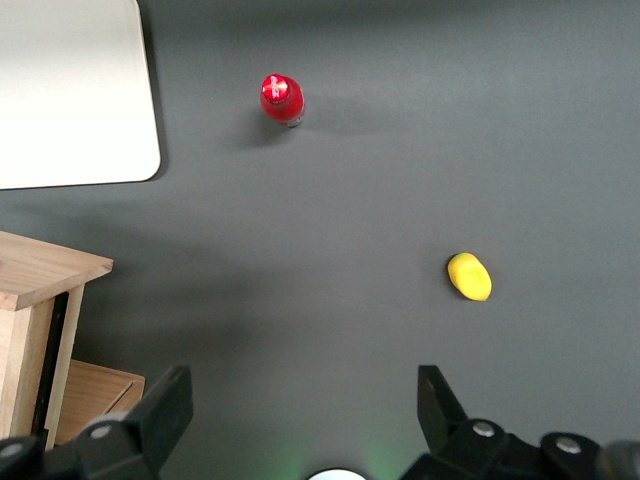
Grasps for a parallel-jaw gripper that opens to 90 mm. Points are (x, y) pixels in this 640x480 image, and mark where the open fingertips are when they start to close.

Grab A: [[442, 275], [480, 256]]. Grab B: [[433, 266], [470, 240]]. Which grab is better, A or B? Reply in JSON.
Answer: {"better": "A", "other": "slips"}

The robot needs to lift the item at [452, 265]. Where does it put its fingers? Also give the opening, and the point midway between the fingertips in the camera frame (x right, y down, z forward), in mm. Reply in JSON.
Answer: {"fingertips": [[447, 287], [484, 263]], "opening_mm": 70, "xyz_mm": [226, 56, 615]}

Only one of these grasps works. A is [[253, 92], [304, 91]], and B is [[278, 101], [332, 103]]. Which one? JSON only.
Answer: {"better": "A", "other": "finger_hits_object"}

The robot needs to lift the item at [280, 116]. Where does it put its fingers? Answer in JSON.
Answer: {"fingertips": [[255, 107], [305, 85]]}

